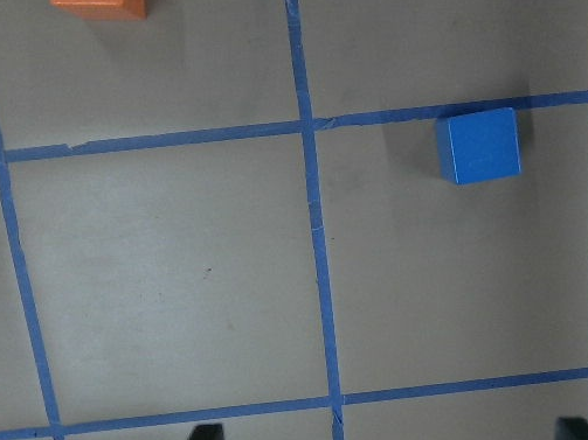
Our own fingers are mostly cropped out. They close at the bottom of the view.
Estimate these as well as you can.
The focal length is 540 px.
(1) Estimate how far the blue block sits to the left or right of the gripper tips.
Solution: Right: 8.1 centimeters.
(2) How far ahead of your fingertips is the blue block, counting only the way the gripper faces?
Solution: 24.4 centimeters.
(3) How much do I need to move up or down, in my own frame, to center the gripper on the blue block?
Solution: Up: 10.2 centimeters.
